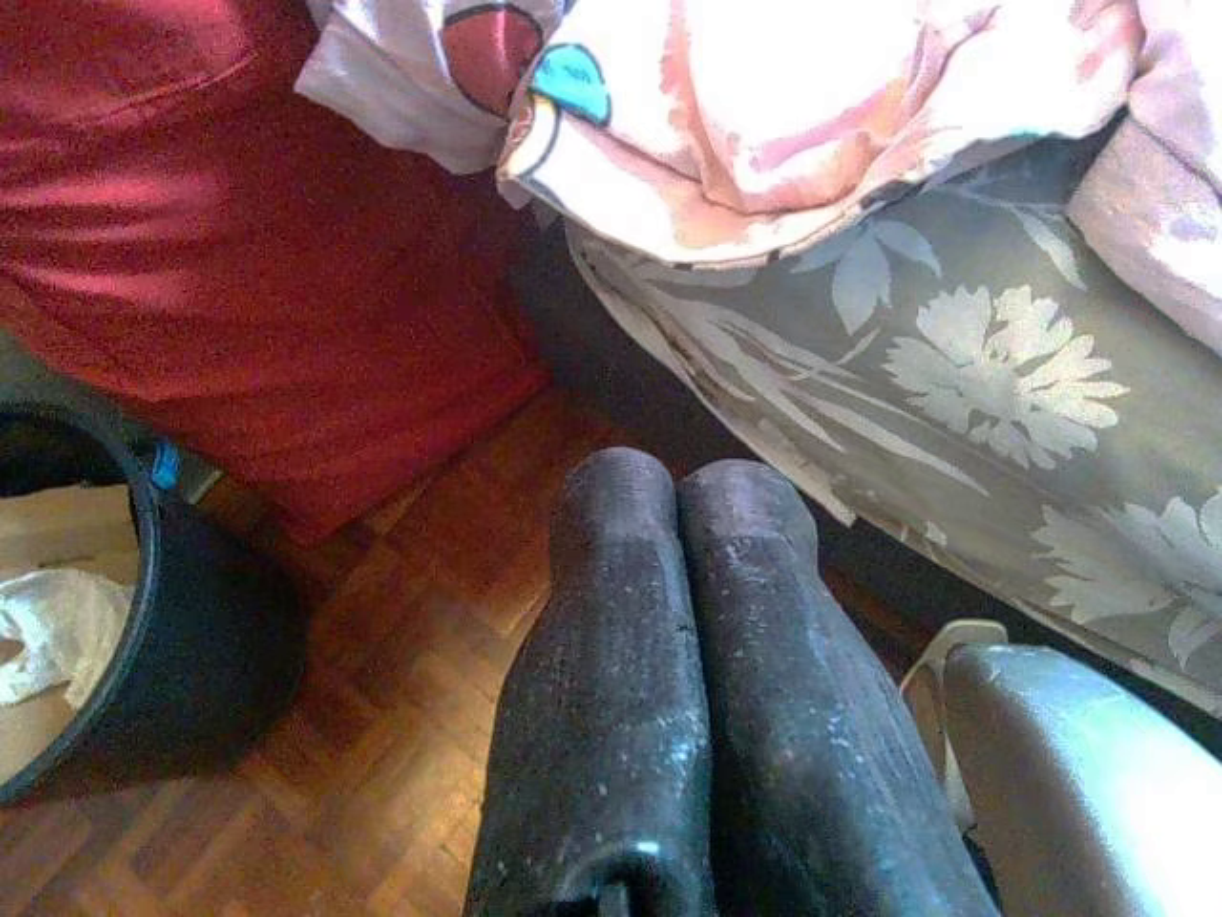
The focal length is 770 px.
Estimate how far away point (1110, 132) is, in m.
0.35
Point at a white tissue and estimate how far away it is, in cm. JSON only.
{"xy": [65, 612], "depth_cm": 64.3}
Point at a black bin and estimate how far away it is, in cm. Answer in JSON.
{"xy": [138, 715], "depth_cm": 54.4}
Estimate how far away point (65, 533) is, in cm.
65.5
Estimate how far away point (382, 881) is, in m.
0.70
